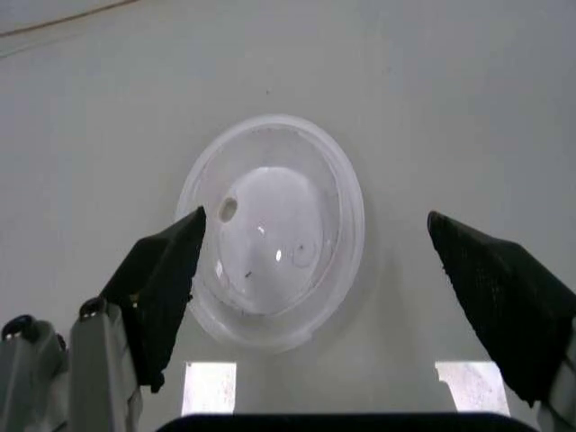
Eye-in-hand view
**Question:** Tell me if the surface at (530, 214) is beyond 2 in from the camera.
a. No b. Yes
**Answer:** b

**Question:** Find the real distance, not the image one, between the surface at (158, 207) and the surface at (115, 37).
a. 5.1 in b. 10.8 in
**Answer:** a

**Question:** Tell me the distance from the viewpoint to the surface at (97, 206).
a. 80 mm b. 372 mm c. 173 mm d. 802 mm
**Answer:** c

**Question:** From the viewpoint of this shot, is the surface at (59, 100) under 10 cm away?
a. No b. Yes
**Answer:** a

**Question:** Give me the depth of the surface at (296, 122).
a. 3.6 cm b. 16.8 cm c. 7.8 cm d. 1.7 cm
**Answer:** b

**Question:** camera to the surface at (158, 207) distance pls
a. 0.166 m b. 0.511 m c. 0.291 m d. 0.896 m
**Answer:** a

